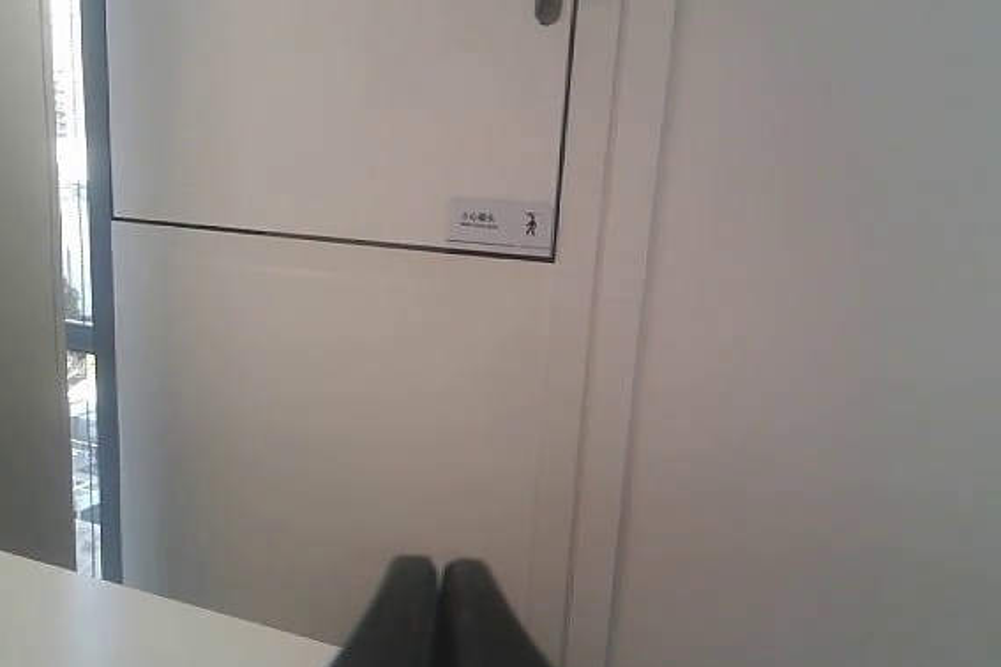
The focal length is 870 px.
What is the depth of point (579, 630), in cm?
122.7
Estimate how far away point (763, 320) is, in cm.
102.5
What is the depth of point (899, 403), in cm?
97.6
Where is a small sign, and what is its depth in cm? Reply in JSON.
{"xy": [512, 226], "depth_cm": 117.6}
